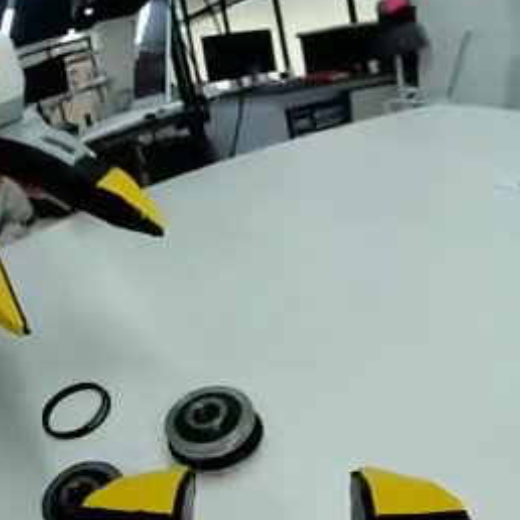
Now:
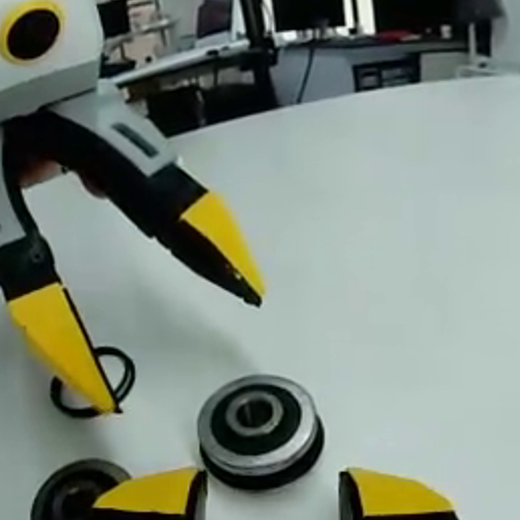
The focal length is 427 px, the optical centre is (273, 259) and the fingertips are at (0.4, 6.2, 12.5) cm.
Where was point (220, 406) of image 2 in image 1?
[181, 410]
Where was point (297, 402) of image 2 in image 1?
[238, 402]
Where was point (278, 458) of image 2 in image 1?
[226, 444]
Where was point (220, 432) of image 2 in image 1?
[182, 429]
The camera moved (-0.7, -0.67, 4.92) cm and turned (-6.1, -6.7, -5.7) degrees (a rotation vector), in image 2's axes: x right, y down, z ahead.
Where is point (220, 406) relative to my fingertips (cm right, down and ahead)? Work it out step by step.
Same point in image 1: (181, 410)
Lens distortion: too large to triangulate
Depth by eye: about 14.6 cm
Right of the camera: about -1.9 cm
Down from the camera: about 5.3 cm
From the fingertips = (right, down, depth) - fingertips = (-1.9, 5.3, 14.6) - (0.4, 6.2, 12.5) = (-2.3, -0.9, 2.1) cm
Between the fingers? no
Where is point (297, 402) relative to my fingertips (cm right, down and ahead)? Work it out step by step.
Same point in image 1: (238, 402)
Lens distortion: small
Without the rotation = (238, 402) rotated by (6.1, 6.7, 5.7) degrees = (277, 351)
Parallax in y = 351 - 402 = -51 px
Pixels from centre = 351 - 259 = 92 px
Depth = (focal length * move down - pixels from centre * move ahead) / parallax = (427 * (-0.67) - 92 * 4.92) / (-51) = (-286.09 - 452.64) / (-51) = -738.73 / (-51) = 14.5 cm
Right of the camera = (x - centre x) * depth / focal length = (297 - 273) * 14.5 / 427 = 0.8 cm
Down from the camera = (y - centre y) * depth / focal length = (402 - 259) * 14.5 / 427 = 4.9 cm
From the fingertips = (right, down, depth) - fingertips = (0.8, 4.9, 14.5) - (0.4, 6.2, 12.5) = (0.4, -1.3, 2.0) cm
Between the fingers? no
